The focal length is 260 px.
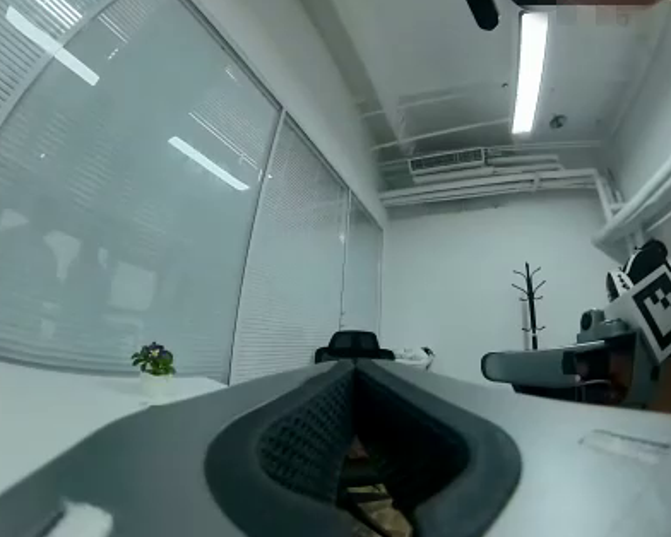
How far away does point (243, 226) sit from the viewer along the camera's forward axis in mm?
1228

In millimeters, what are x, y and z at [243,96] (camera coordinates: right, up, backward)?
(-508, 903, -1168)

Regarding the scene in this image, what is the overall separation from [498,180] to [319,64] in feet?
7.453

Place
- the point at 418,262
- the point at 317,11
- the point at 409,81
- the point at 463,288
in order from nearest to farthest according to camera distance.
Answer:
the point at 317,11, the point at 409,81, the point at 463,288, the point at 418,262

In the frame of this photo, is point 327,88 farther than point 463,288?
No

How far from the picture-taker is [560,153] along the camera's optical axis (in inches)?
93.25

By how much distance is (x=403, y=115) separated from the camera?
2.540 meters

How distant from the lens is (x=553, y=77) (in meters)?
1.578

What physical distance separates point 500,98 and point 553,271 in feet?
6.692

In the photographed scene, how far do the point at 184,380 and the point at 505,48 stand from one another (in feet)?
10.450

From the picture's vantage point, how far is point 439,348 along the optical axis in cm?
274.9

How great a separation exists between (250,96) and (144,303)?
1.156m

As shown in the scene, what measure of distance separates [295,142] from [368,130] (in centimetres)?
170.5

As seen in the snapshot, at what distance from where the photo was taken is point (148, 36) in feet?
2.129

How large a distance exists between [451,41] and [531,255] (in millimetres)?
2470

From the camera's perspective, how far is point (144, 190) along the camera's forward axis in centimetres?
78.1

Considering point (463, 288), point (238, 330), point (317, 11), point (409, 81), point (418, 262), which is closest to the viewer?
point (238, 330)

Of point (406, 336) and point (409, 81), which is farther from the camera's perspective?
point (406, 336)

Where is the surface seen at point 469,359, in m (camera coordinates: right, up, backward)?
(1.443, -1.037, -2.577)

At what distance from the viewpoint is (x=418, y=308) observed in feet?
9.715

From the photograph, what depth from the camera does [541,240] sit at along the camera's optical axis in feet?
8.332

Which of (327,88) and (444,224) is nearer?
(327,88)

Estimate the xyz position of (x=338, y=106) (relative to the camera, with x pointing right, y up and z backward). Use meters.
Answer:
(0.005, 1.514, -2.138)
